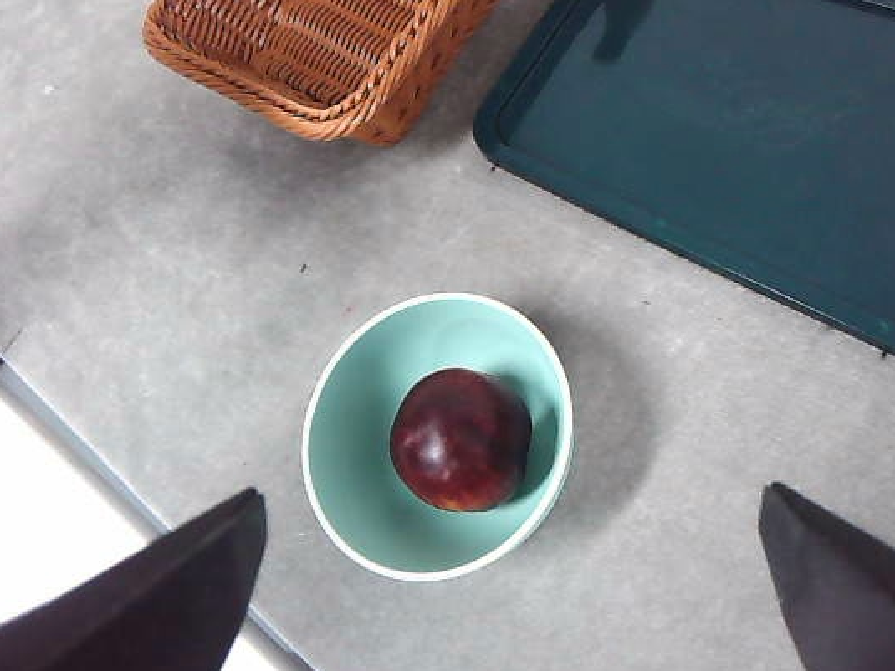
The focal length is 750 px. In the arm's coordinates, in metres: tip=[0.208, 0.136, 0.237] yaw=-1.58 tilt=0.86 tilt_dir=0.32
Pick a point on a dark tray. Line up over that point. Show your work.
Dark tray: at (768, 124)
Where the gripper would land: (695, 613)
Error right in the image ≈ 0.055 m
Error up in the image ≈ 0.221 m
Image right, in the arm's axes = (cos(yaw), sin(yaw)) = (cos(-1.58), sin(-1.58)) = (-0.009, -1.000)
Image up, in the arm's axes = (-sin(yaw), cos(yaw)) = (1.000, -0.009)
Move = error right · image right + error up · image up = 0.055 · (-0.009, -1.000) + 0.221 · (1.000, -0.009) = (0.221, -0.057) m
New position = tip + move = (0.208, 0.136) + (0.221, -0.057) = (0.429, 0.079) m
Length of the move = √(0.221² + (-0.057)²) = 0.228 m
Lined up before moving (within 0.02 m)? 0.228 ≥ 0.02, so no
